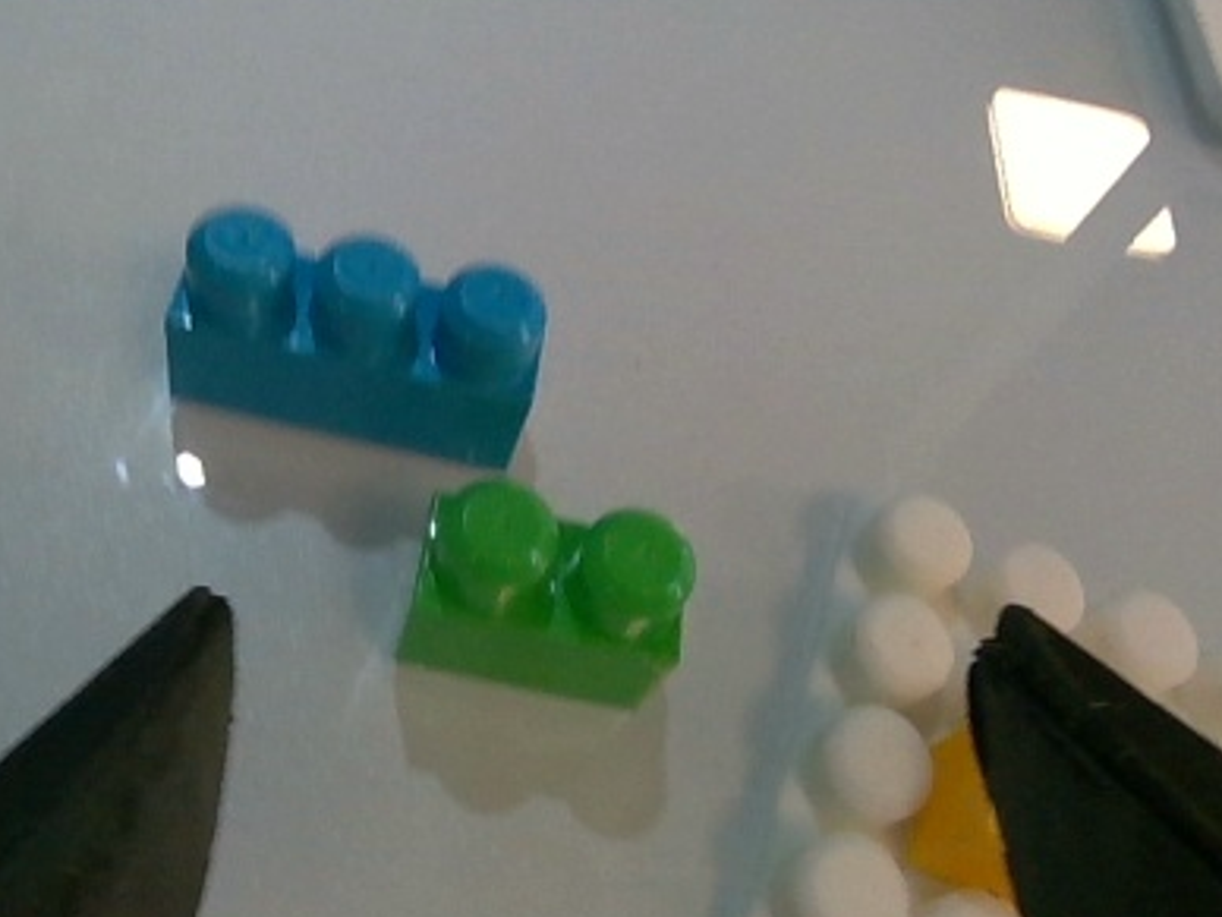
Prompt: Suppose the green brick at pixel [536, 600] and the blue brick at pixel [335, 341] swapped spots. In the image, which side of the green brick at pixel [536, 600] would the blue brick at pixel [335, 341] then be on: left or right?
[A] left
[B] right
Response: B

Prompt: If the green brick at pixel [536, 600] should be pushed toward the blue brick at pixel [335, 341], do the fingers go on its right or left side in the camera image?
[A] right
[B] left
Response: A

